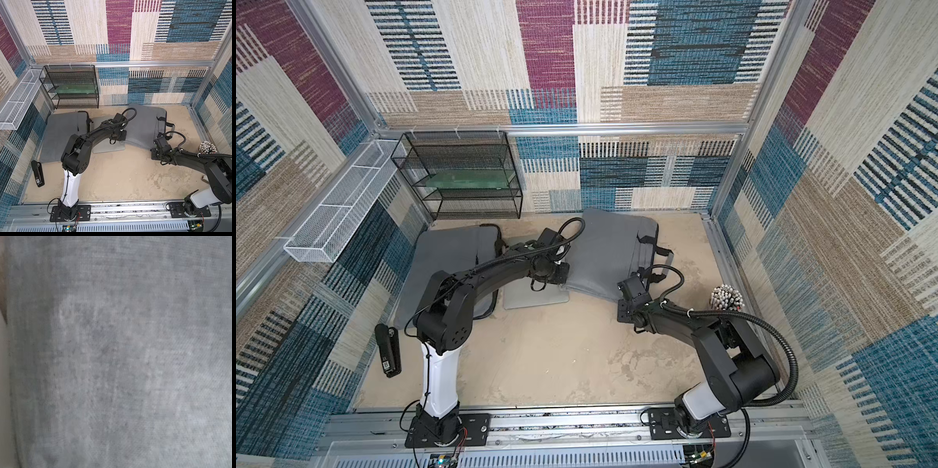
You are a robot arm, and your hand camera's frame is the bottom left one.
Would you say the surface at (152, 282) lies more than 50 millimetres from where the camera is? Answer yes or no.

Yes.

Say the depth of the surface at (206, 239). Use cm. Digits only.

10.8

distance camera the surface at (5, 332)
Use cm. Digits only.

10.7

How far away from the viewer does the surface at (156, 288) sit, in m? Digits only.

0.097

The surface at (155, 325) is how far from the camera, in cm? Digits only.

9.6

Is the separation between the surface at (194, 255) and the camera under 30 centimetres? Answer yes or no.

Yes.

